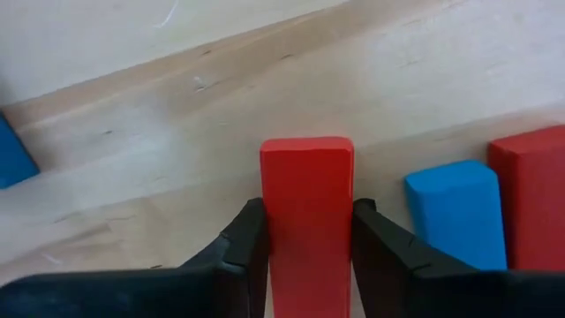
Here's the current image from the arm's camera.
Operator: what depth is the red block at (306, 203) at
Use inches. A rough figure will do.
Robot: Approx. 4 in
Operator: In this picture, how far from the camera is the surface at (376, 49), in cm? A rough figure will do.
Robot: Approx. 9 cm
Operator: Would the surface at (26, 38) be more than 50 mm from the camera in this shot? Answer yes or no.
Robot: Yes
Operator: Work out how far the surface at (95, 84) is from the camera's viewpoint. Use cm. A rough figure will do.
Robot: Approx. 10 cm
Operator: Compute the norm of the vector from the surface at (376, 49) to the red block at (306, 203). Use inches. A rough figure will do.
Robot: Approx. 2 in
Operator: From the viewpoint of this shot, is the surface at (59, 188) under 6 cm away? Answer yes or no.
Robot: No
